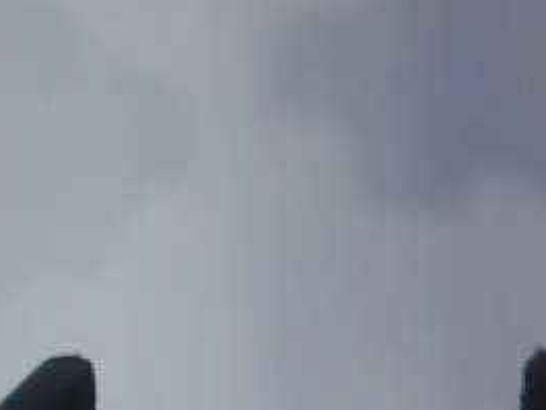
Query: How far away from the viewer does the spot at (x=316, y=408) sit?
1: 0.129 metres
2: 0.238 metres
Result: 2
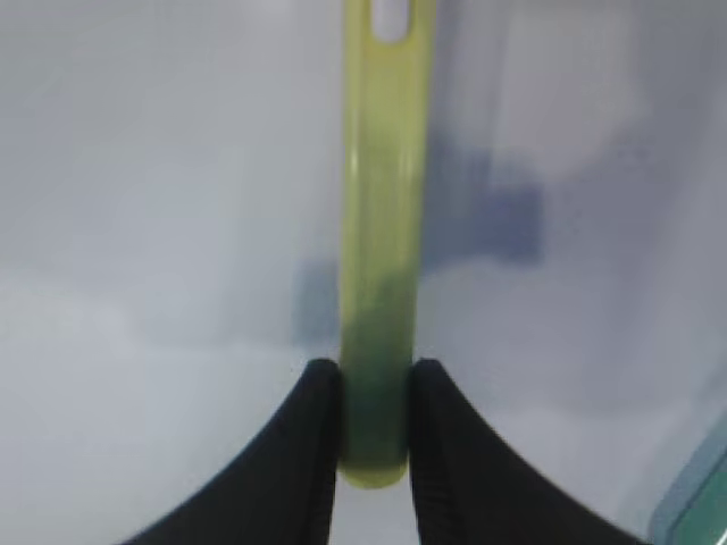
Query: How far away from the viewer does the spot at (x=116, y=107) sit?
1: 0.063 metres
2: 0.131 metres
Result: 2
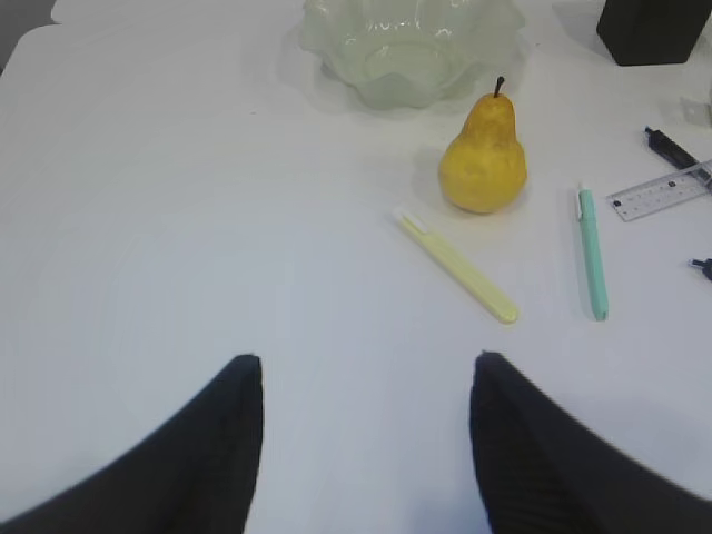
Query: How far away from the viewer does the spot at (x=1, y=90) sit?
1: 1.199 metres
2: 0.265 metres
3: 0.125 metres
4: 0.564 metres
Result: 4
